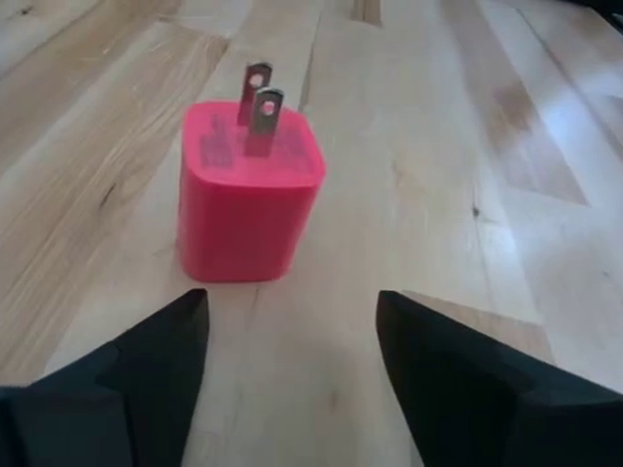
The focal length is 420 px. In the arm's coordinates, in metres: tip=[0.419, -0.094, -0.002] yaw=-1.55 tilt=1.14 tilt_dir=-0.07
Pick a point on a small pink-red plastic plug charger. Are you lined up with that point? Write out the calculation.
Small pink-red plastic plug charger: at (249, 195)
Spot straight below the gripper: (287, 326)
Error right in the picture: about -0.018 m
Error up in the picture: about 0.009 m
Picture right, in the arm's axes = (cos(yaw), sin(yaw)) = (cos(-1.55), sin(-1.55)) = (0.021, -1.000)
Picture up, in the arm's axes = (-sin(yaw), cos(yaw)) = (1.000, 0.021)
Move = error right * picture right + error up * picture up = -0.018 * (0.021, -1.000) + 0.009 * (1.000, 0.021) = (0.009, 0.018) m
Target = tip + move = (0.419, -0.094) + (0.009, 0.018) = (0.428, -0.076) m
Distance to move = sqrt(0.009^2 + 0.018^2) = 0.02012 m
Lined up (within 0.02 m)? 0.02012 >= 0.02, so no
